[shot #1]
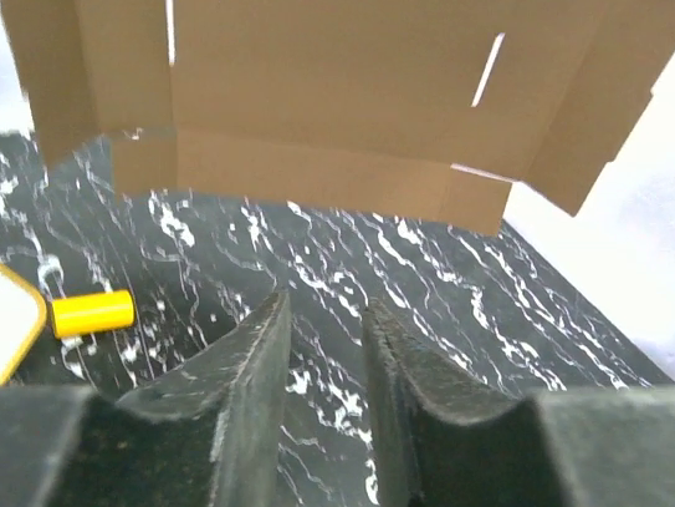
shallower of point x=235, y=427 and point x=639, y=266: Point x=235, y=427
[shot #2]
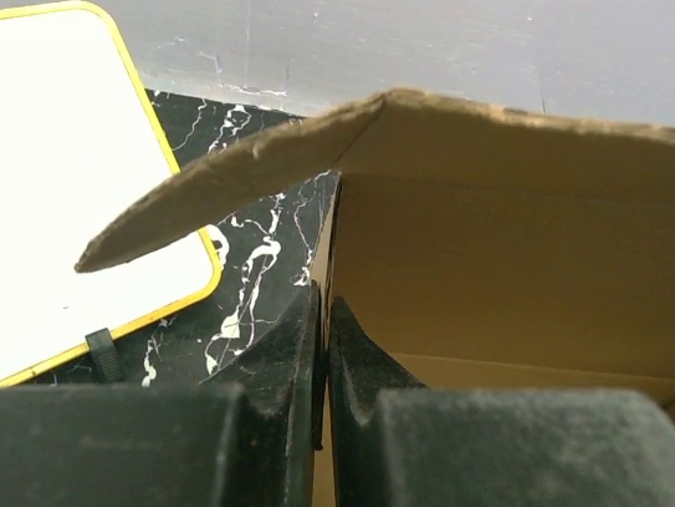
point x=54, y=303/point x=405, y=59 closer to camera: Point x=54, y=303
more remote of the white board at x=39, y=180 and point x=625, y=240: The white board at x=39, y=180
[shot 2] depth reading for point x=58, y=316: 28 centimeters
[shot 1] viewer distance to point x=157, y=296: 45 centimeters
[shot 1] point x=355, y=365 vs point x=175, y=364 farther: Point x=355, y=365
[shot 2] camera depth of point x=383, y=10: 44 centimeters
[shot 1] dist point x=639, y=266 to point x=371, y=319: 79 centimeters
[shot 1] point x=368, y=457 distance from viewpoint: 43 centimeters
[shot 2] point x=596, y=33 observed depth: 45 centimeters
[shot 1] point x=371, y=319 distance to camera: 13 centimeters
